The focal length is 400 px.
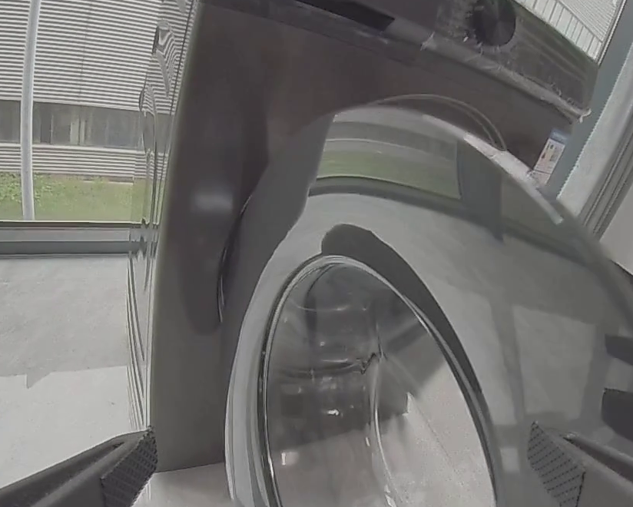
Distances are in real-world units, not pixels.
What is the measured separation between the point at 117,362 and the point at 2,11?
84.9 centimetres

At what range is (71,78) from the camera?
0.85 metres

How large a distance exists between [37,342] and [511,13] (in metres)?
1.04

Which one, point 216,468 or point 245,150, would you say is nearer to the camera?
point 245,150

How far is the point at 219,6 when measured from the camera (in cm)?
27.4

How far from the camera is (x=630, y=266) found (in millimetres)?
2188

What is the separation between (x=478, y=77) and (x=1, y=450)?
93.4 centimetres

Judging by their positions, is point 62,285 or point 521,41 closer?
point 521,41

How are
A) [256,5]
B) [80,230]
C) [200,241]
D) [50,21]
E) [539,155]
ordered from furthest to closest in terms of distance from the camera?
[80,230] > [50,21] > [539,155] > [200,241] > [256,5]

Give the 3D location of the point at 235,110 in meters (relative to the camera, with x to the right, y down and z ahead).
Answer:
(-0.072, -0.125, 0.333)

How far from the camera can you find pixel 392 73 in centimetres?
37.1

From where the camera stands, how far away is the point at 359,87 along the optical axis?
14.44 inches

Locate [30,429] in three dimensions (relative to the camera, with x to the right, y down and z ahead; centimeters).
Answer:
(-52.5, 32.8, 61.1)

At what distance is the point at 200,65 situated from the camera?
11.70 inches

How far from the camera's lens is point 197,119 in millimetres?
324

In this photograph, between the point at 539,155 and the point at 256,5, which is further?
the point at 539,155

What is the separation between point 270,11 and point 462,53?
214mm

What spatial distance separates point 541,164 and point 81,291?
1.06 meters

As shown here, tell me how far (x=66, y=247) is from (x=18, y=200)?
0.629 ft

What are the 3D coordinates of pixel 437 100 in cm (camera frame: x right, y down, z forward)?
(13.4, -17.0, 41.3)

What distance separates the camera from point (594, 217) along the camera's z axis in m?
2.01

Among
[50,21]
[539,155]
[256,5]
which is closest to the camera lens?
[256,5]

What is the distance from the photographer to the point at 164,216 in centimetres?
36.5
